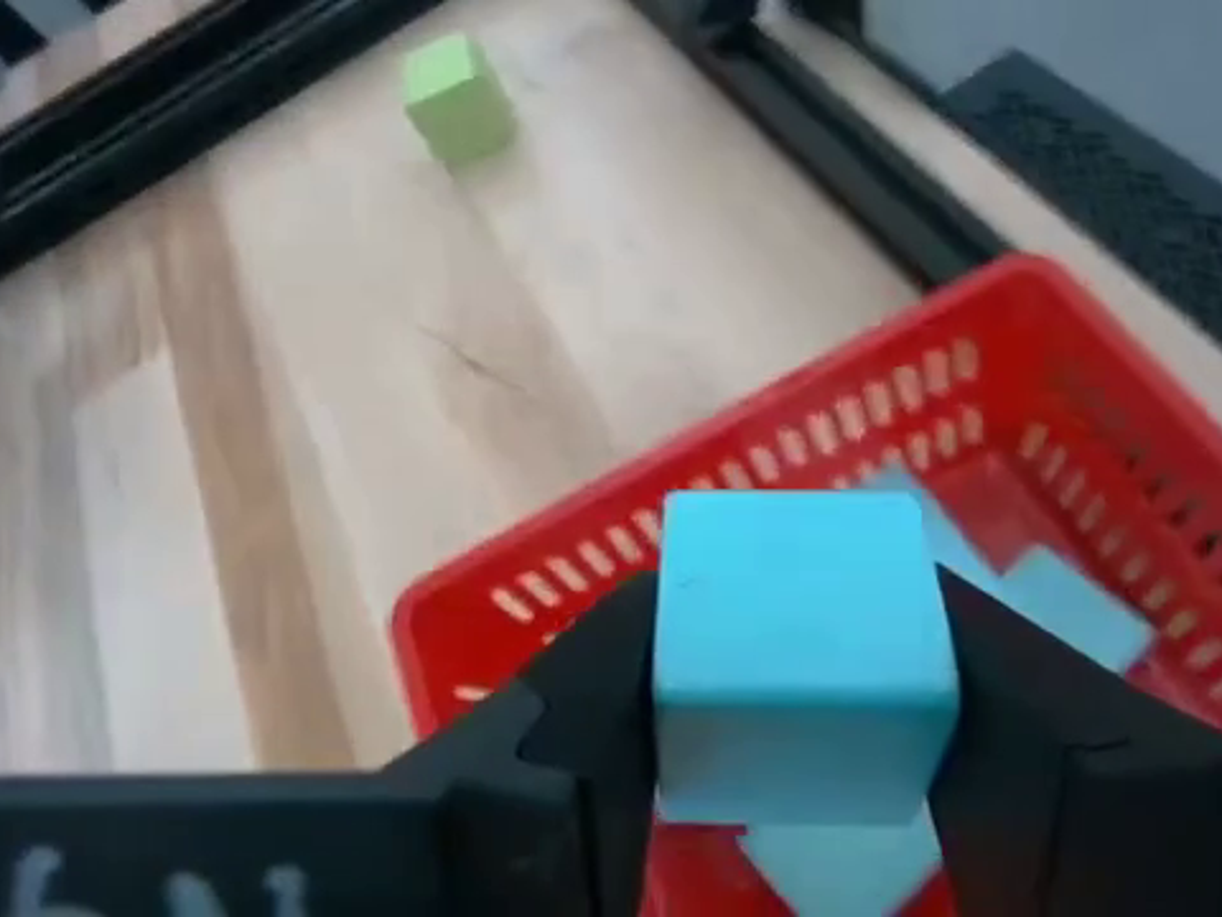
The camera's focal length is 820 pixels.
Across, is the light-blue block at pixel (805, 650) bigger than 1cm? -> yes
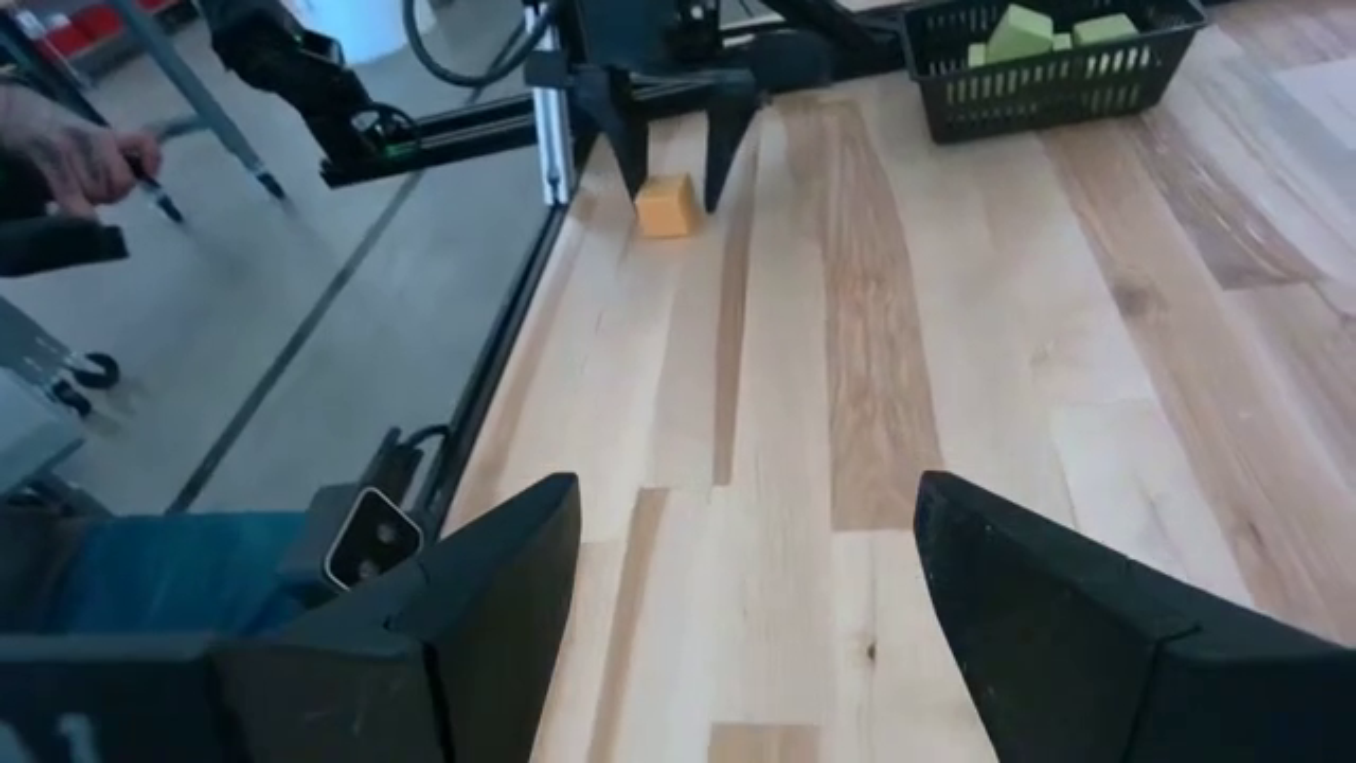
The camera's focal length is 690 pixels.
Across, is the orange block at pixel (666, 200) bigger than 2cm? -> yes
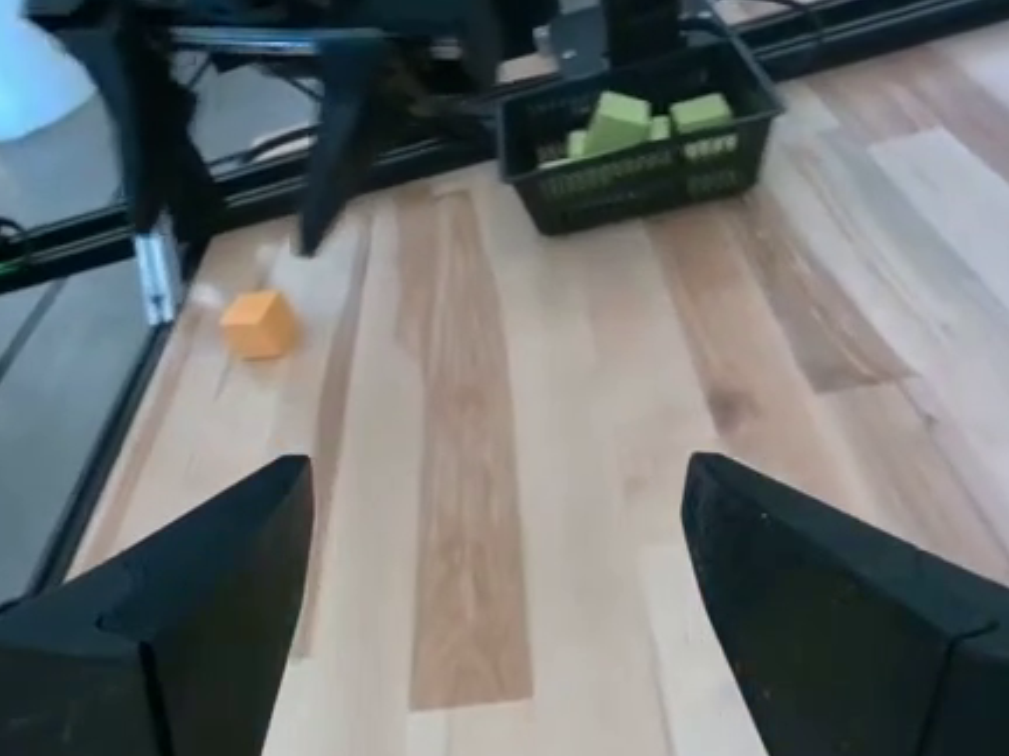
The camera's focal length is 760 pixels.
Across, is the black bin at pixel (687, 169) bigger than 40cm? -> no
